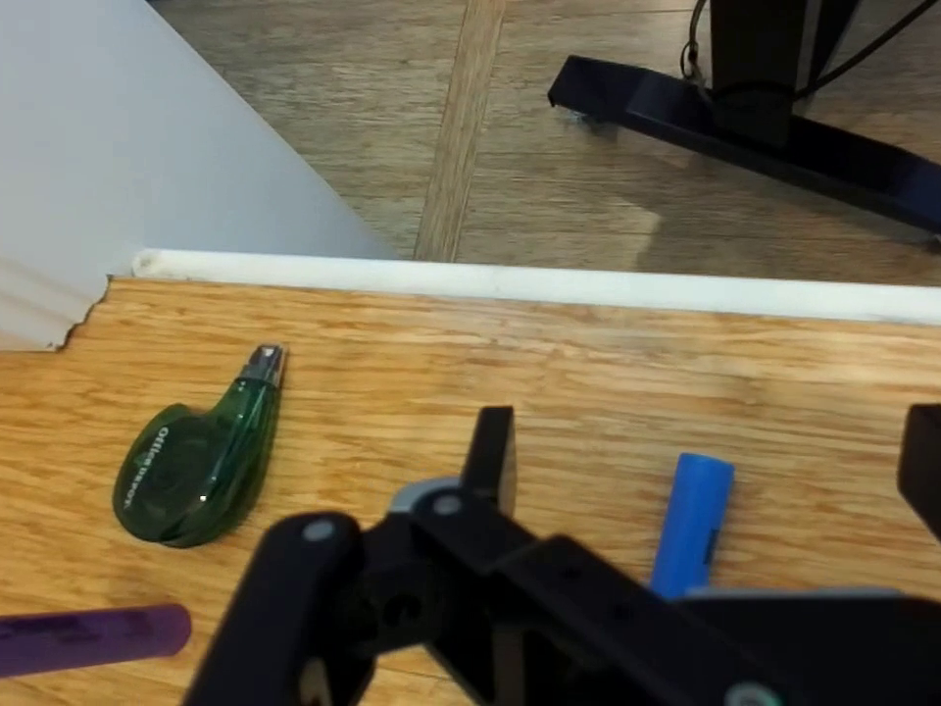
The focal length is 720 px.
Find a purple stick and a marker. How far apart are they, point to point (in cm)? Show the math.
Purple stick: pixel (62, 643), depth ≈ 21.6 cm
Marker: pixel (692, 526), depth ≈ 22.3 cm
Gap across the image ≈ 19.3 cm
Depth gap = 22.3 - 21.6 = 0.7 cm
Distance = √(gap across the image² + depth gap²) = √(19.3² + 0.7²) = 19.3 cm
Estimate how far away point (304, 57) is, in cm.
135.1
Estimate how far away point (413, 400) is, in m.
0.275
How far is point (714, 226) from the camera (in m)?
1.071
